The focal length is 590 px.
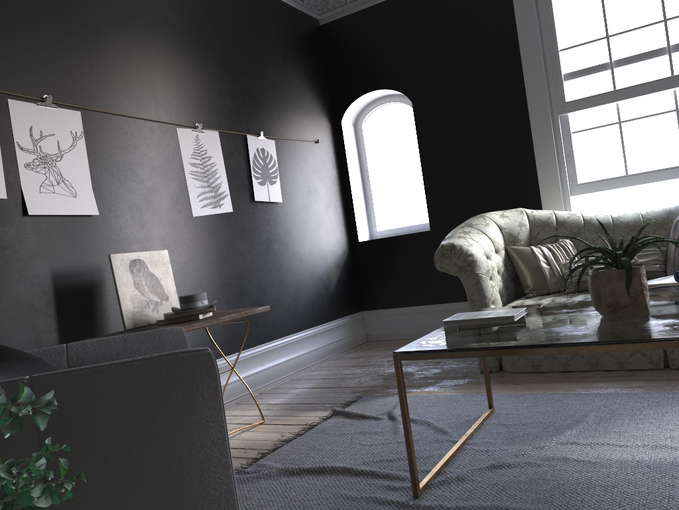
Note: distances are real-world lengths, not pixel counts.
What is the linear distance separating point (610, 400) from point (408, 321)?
318 cm

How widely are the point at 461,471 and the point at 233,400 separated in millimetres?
2393

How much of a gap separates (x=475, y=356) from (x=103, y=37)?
10.6ft

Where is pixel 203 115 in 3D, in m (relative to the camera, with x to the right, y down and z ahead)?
(-1.06, -1.17, 4.58)

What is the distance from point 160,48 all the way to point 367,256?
118 inches

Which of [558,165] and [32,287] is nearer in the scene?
[32,287]

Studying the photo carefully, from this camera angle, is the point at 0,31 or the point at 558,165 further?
the point at 558,165

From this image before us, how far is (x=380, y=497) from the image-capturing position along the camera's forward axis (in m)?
2.26

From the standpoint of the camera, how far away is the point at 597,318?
2296 millimetres

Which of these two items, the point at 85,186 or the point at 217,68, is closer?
the point at 85,186

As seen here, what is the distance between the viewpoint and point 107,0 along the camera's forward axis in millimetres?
3897

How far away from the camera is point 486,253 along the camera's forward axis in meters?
4.31

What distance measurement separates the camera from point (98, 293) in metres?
3.57

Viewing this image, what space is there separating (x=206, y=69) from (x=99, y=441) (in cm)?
403

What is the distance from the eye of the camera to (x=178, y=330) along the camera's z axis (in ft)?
6.45

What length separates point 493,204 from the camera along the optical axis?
18.5 ft

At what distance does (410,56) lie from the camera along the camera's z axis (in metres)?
5.91

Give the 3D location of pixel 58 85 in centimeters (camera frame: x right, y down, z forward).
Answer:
(-168, -108, 350)

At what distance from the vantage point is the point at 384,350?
18.5 feet

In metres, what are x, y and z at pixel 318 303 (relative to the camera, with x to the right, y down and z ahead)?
(-0.20, 0.36, 5.70)

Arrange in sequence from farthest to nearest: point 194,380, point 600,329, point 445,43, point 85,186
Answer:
point 445,43, point 85,186, point 600,329, point 194,380

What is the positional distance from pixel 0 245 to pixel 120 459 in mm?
2372

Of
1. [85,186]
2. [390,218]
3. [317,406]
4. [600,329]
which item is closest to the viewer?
[600,329]
